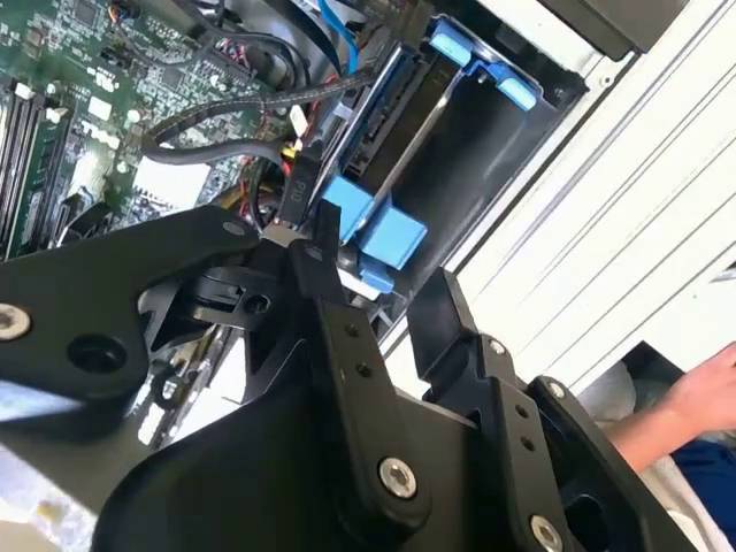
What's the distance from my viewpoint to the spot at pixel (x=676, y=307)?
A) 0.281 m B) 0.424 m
B) 0.424 m
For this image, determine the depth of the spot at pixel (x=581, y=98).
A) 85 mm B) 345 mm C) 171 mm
C) 171 mm
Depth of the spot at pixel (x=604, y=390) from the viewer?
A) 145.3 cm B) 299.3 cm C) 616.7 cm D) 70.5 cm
D) 70.5 cm
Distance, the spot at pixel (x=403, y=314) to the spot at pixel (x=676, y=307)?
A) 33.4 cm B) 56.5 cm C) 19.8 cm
A) 33.4 cm
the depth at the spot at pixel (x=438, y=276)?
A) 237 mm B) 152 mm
B) 152 mm
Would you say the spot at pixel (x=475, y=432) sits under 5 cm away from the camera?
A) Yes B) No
B) No
